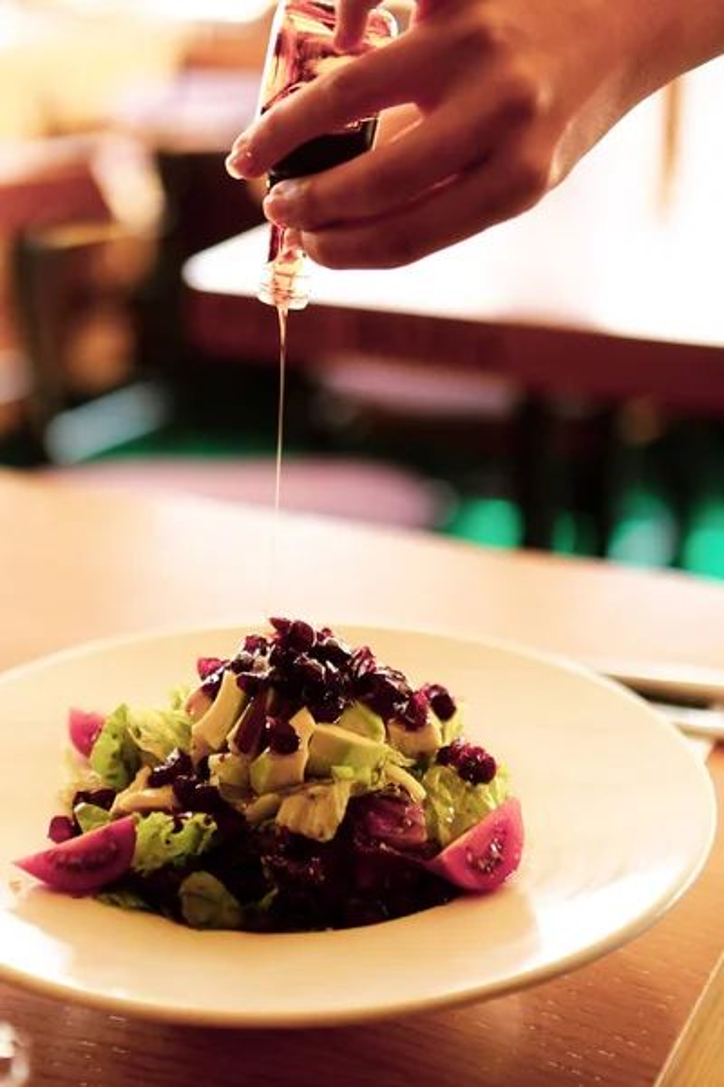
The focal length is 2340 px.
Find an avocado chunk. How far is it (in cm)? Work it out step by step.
Pixel: (218, 720)
Edge pixels: (194, 763), (236, 678)
Size in pixels = sqrt((236 - 194)^2 + (763 - 678)^2) = 95 px
Actual size: about 3.0 cm
Depth = focal length * actual size / size in pixels = 2340 * 3.0 / 95 = 73.9 cm
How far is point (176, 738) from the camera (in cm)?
76.2
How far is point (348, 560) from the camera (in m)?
1.045
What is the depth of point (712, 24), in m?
0.745
